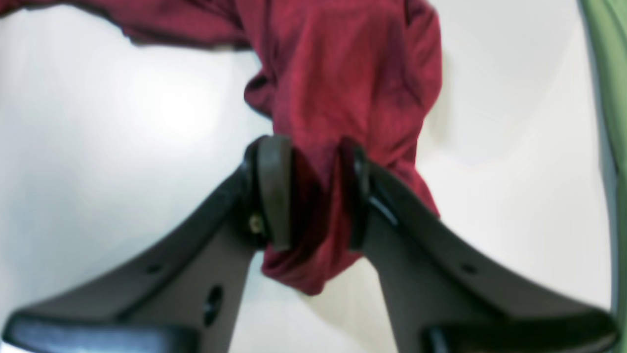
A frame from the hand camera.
Operator: Farther one, the point at (417,236) or the point at (359,267)? Tell me briefly.
Robot: I think the point at (359,267).
Operator: Let me know the depth of the point at (238,26). Use cm. Tell me briefly.
Robot: Around 19.9 centimeters.
Operator: How far apart are the point at (359,267) and the point at (485,186) in real space, point to point (cm)? Tell me briefly.
Robot: Just about 10.9 centimeters.
